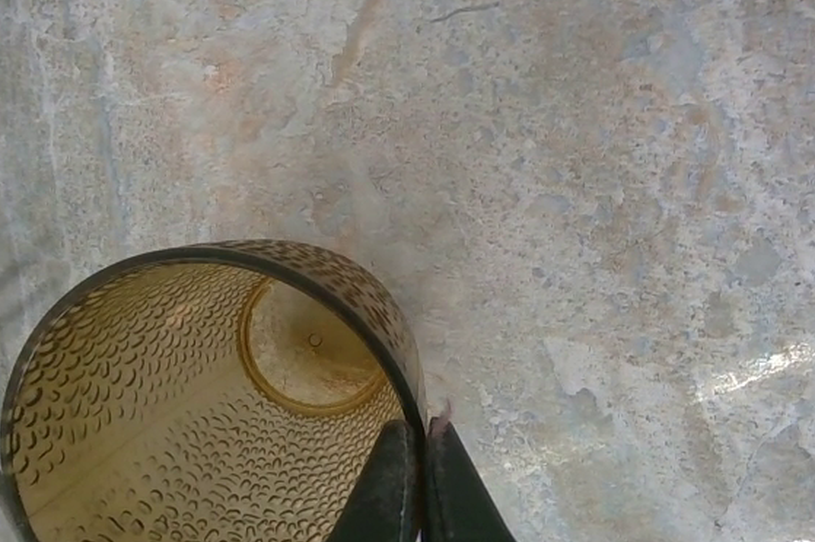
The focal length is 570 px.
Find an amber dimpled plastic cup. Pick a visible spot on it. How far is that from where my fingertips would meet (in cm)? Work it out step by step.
Where the fingertips would meet: at (418, 449), depth ≈ 9.5 cm
Amber dimpled plastic cup: at (201, 399), depth ≈ 13.8 cm
Forward = object depth − fingertip depth = 13.8 − 9.5 = 4.3 cm
Right of the fingertips ≈ -5.2 cm
Down from the fingertips ≈ 0.4 cm
Straight-line distance = √(forward² + right² + down²) = √(4.3² + (-5.2)² + 0.4²) = 6.8 cm
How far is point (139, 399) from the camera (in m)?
0.121
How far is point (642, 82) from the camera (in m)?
0.146
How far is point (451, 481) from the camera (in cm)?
7.1
